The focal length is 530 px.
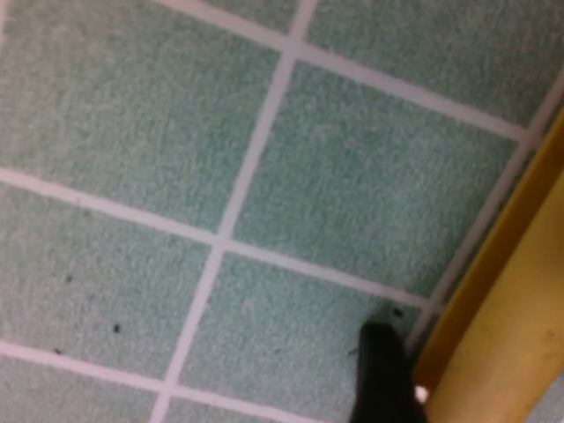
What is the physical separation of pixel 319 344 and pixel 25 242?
0.067 meters

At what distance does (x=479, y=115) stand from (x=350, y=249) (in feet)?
0.119

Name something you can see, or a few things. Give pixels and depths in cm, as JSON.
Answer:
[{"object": "handle", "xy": [502, 327], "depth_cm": 10.1}]

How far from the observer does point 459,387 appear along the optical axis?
10.9 centimetres

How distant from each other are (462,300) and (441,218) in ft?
0.057

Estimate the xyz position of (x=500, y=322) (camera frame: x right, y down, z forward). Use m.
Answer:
(0.041, 0.019, 0.102)

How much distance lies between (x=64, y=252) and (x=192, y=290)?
0.027 meters

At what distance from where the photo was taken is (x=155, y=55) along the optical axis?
0.095 metres

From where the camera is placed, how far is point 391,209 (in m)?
0.109

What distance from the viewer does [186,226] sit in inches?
4.29

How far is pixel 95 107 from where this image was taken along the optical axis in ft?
0.321

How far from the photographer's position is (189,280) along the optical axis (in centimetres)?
11.4

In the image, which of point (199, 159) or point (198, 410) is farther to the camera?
point (198, 410)

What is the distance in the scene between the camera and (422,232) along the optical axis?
11.2cm

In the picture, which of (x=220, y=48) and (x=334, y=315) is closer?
(x=220, y=48)

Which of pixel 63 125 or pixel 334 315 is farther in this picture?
pixel 334 315

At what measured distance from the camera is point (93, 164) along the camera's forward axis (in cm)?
10.3

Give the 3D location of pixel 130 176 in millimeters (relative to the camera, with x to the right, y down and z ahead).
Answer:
(-29, -9, 104)
